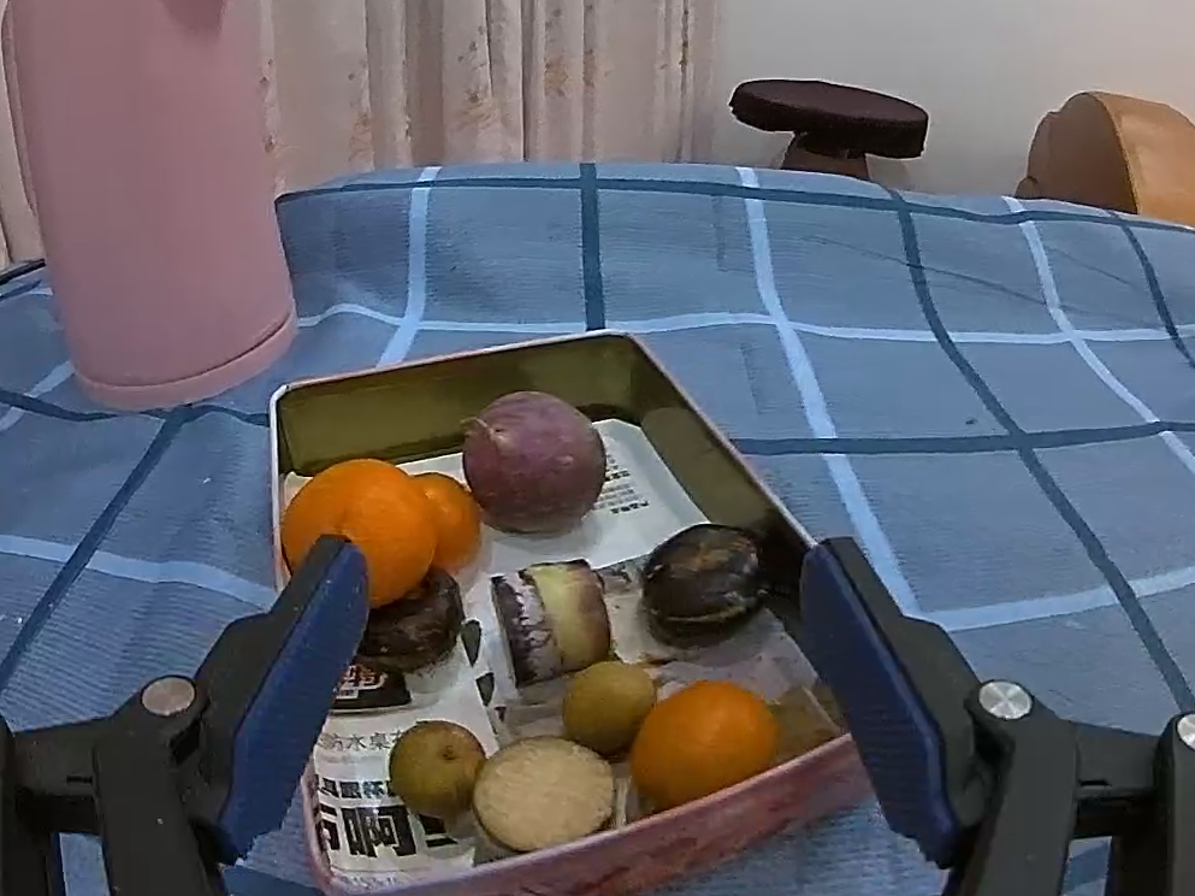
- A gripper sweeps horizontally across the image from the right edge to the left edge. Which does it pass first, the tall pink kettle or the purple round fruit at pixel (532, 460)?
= the purple round fruit
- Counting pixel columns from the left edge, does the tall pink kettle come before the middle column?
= yes
